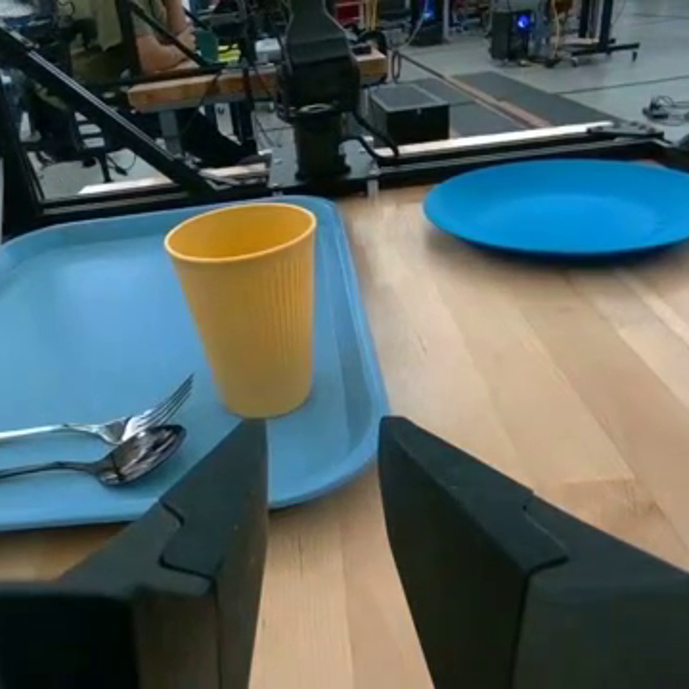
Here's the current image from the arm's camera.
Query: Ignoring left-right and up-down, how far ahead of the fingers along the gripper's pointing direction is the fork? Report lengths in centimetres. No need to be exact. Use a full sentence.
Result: The along-axis distance from the fingertips to the fork works out to 22 centimeters.
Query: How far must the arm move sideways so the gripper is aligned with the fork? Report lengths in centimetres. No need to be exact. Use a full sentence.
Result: To line the gripper up with the fork, it needs to move 10 centimeters to the left.
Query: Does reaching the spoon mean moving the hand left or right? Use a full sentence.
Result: The spoon is positioned to the gripper's left.
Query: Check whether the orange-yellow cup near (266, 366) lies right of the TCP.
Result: no
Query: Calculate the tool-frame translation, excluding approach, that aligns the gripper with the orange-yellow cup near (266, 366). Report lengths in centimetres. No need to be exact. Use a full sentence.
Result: To line the gripper up with the orange-yellow cup near (266, 366) in its own frame, it should move 1 centimeter to the left and 8 centimeters down.
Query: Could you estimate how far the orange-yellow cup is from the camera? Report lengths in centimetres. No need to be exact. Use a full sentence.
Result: The picture puts the orange-yellow cup at a depth of 34 centimeters.
